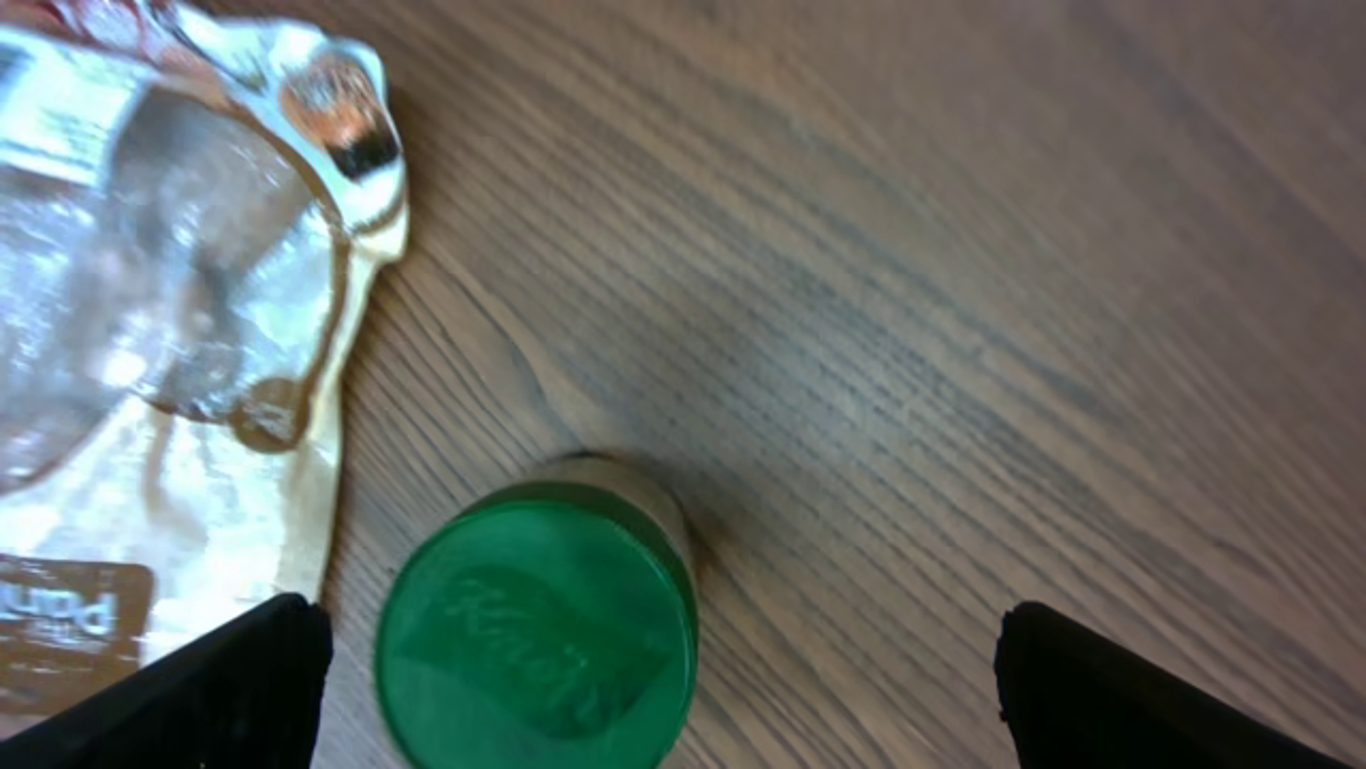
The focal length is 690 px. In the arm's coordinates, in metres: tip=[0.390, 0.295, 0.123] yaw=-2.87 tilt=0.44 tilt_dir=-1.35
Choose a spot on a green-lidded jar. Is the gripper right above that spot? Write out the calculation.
Green-lidded jar: at (538, 622)
Where the gripper would land: (672, 551)
Offset right in the image: about -0.026 m
Offset up in the image: about -0.012 m
Image right, in the arm's axes = (cos(yaw), sin(yaw)) = (cos(-2.87), sin(-2.87)) = (-0.963, -0.268)
Image up, in the arm's axes = (-sin(yaw), cos(yaw)) = (0.268, -0.963)
Move = offset right * image right + offset up * image up = -0.026 * (-0.963, -0.268) + (-0.012) * (0.268, -0.963) = (0.022, 0.019) m
New position = tip + move = (0.390, 0.295) + (0.022, 0.019) = (0.412, 0.314) m
Length of the move = sqrt(0.022^2 + 0.019^2) = 0.029 m
Lined up (within 0.02 m)? 0.029 >= 0.02, so no
